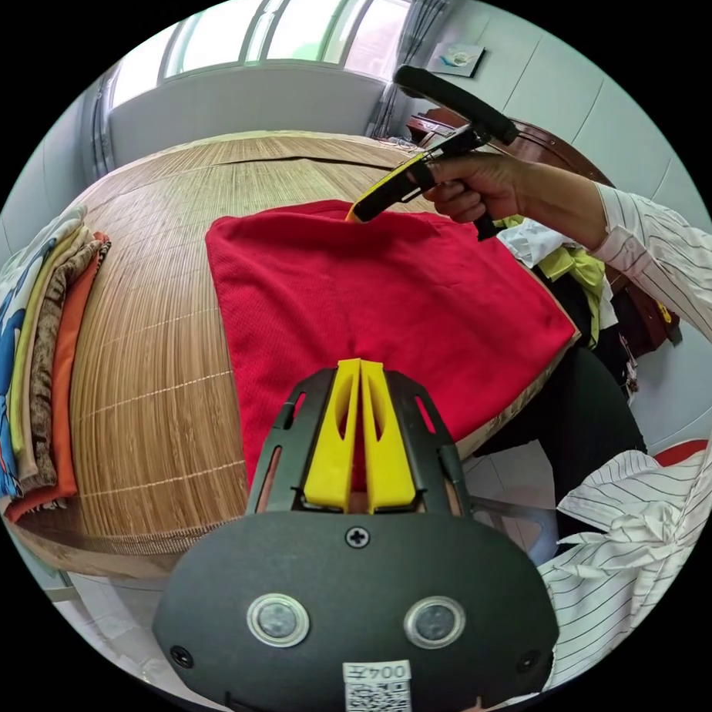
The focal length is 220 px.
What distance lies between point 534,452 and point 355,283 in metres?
1.413

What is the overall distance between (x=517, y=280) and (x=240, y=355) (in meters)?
0.616

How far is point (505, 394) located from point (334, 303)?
0.243m

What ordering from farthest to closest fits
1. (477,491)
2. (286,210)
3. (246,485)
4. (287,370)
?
(477,491) → (286,210) → (287,370) → (246,485)

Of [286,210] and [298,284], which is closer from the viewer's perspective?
[298,284]

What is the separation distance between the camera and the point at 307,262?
0.280m

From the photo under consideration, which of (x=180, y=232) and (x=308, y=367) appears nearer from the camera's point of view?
(x=308, y=367)

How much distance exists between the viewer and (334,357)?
210mm

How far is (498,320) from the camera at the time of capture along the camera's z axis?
32.8cm

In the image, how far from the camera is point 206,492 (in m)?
0.126

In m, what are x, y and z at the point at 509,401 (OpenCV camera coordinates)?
(0.199, 0.056, 0.235)

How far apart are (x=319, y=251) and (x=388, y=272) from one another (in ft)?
0.349

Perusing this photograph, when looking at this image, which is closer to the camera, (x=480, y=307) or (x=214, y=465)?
(x=214, y=465)

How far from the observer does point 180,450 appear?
13.6 cm

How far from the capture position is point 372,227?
13.08 inches

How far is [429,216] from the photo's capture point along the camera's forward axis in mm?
482

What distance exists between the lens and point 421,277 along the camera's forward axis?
0.323 metres

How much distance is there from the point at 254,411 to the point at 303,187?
549 mm

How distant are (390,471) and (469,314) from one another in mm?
309

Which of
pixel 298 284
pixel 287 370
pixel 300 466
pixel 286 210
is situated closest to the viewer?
pixel 300 466

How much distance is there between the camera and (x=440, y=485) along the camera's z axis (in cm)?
6.2

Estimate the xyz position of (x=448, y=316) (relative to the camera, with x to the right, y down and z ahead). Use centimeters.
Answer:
(13.0, -5.7, 28.9)

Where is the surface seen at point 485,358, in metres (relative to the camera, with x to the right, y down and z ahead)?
(0.175, 0.002, 0.265)
